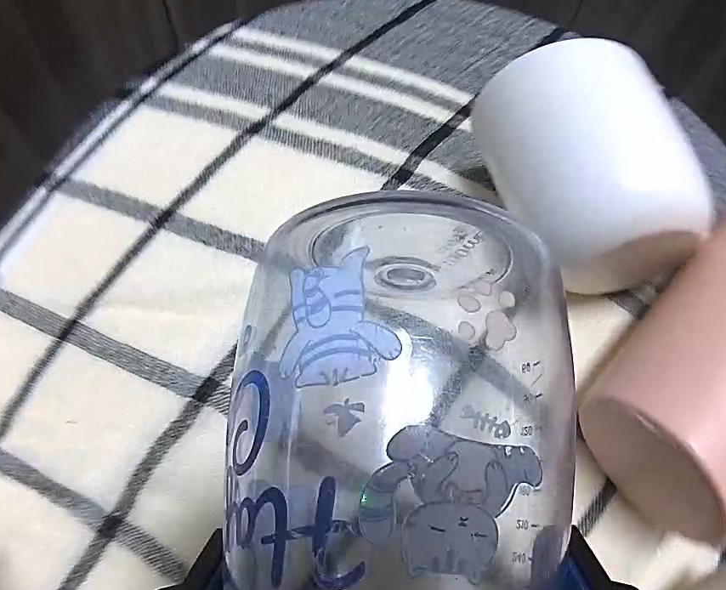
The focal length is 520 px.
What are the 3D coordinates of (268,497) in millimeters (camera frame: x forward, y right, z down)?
(79, -16, 32)

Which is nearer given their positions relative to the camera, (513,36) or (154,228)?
(154,228)

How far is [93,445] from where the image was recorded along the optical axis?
0.147m

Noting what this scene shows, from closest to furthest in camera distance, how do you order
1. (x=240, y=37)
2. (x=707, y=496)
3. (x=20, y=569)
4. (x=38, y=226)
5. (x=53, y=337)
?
(x=707, y=496)
(x=20, y=569)
(x=53, y=337)
(x=38, y=226)
(x=240, y=37)

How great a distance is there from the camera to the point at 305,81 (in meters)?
0.217

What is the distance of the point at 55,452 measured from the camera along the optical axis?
0.146m

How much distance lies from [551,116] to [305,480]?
4.69 inches

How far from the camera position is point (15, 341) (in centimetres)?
16.3

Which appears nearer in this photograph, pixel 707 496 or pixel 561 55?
pixel 707 496

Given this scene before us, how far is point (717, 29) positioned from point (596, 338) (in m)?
0.634

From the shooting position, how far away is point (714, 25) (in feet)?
1.666

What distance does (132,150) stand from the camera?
0.200m

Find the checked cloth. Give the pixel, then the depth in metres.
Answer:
(5, 361), 0.159 metres

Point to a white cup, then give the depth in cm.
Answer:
(592, 157), 13.2 cm

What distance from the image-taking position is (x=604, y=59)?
0.444ft

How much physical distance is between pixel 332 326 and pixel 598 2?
0.782m

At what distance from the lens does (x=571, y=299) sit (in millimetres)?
174

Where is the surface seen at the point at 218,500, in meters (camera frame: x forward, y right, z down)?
(0.142, -0.044, 0.059)

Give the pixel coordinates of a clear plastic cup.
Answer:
(400, 463)

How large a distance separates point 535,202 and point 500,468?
0.305ft
